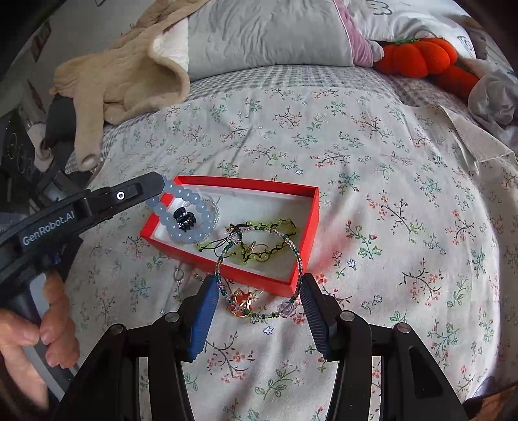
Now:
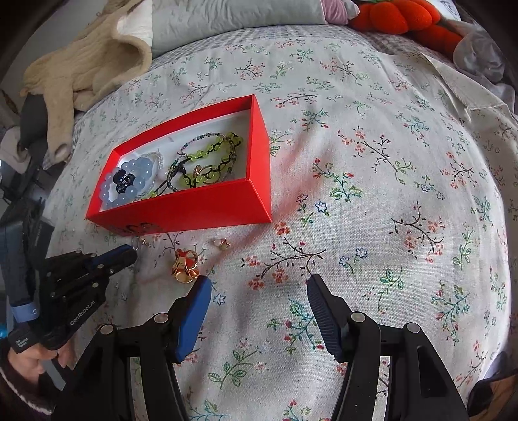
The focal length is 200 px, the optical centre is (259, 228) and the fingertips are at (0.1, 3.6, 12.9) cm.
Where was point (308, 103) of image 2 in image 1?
[342, 165]
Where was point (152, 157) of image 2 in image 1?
[209, 205]
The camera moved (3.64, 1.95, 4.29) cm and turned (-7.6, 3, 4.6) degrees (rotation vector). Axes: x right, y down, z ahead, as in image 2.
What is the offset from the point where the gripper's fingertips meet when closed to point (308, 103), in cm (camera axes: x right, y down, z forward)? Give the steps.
In image 1: (342, 165)
Lens distortion: too large to triangulate
Depth by eye ≈ 20.1 cm
Right of the camera ≈ 5.8 cm
Down from the camera ≈ -14.9 cm
Offset = (right, down, depth) − fingertips = (5.8, -14.9, 20.1) − (0.1, 3.6, 12.9) = (5.7, -18.5, 7.2) cm
Would the fingertips close on that exact spot? no
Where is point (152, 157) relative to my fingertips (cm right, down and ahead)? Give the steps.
In image 1: (209, 205)
Lens distortion: too large to triangulate
Depth by eye ≈ 17.2 cm
Right of the camera ≈ -10.8 cm
Down from the camera ≈ -7.1 cm
Offset = (right, down, depth) − fingertips = (-10.8, -7.1, 17.2) − (0.1, 3.6, 12.9) = (-10.9, -10.7, 4.3) cm
Would the fingertips close on that exact spot? no
